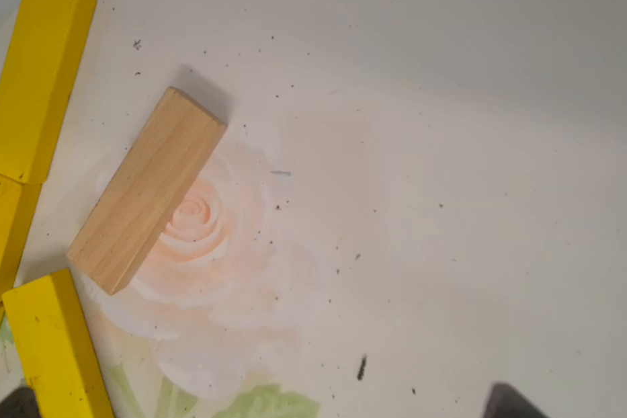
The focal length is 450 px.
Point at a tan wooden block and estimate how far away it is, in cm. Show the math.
Pixel: (171, 150)
Edge pixels: (90, 278), (199, 105)
Size in pixels = √((199 − 90)² + (278 − 105)²) = 204 px
Actual size ≈ 9.1 cm
Depth = focal length × actual size ÷ size in pixels = 450 × 9.1 ÷ 204 = 20.1 cm
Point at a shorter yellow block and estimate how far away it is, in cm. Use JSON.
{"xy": [46, 316], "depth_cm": 21.4}
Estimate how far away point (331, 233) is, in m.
0.204
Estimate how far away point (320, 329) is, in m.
0.204
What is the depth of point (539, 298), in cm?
18.7
